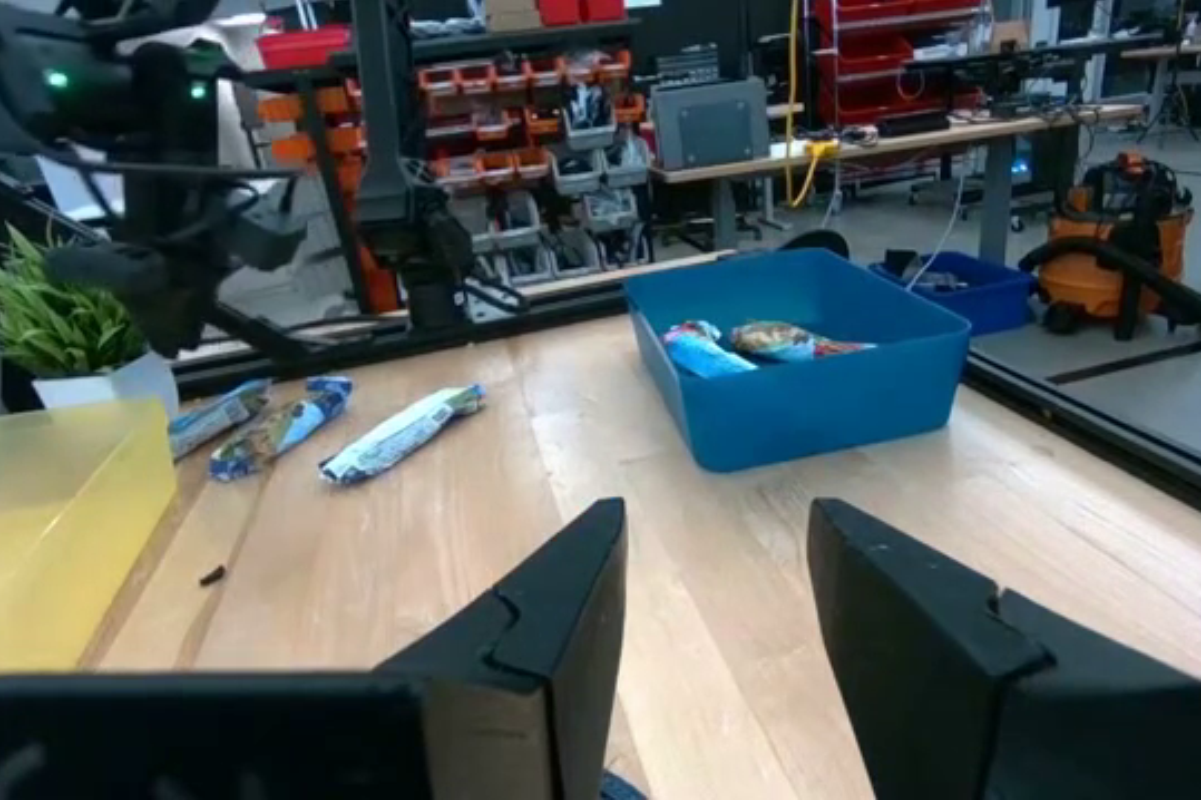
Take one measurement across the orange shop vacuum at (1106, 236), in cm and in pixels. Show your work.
Actual size ≈ 57.7 cm
Edges: (1089, 169), (1132, 335)
Size in the image = sqrt((1132 - 1089)^2 + (335 - 169)^2) = 171 px
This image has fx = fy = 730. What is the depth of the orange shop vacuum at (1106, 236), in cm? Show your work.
Distance from the camera = focal length * actual size / size in the image = 730 * 57.7 / 171 = 246.3 cm
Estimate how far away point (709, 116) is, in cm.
219.7
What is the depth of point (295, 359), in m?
0.712
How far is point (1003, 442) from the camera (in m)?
0.442
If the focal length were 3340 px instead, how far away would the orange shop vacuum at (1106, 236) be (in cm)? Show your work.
Distance from the camera = focal length * actual size / size in the image = 3340 * 57.7 / 171 = 1127.0 cm
